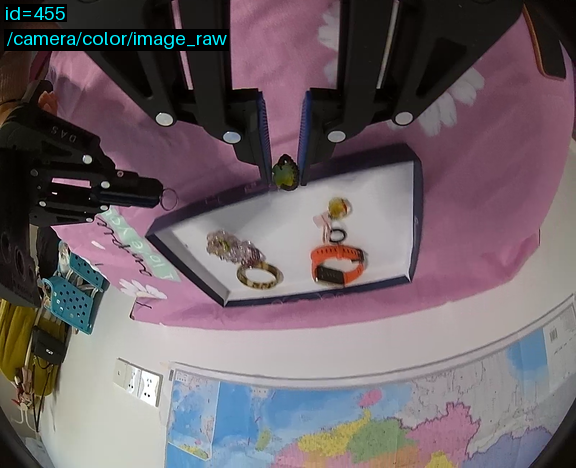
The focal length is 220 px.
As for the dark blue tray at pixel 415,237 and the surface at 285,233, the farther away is the surface at 285,233.
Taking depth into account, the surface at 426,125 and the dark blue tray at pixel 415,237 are 11.8 cm apart.
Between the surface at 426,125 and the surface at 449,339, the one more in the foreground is the surface at 426,125.
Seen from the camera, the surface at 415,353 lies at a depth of 27.3 cm.
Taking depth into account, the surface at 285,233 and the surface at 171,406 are 47.2 cm apart.
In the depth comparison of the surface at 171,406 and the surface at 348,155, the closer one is the surface at 348,155.
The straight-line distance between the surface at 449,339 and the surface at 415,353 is 6.5 cm.
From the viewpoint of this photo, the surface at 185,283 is 36.4 cm away.
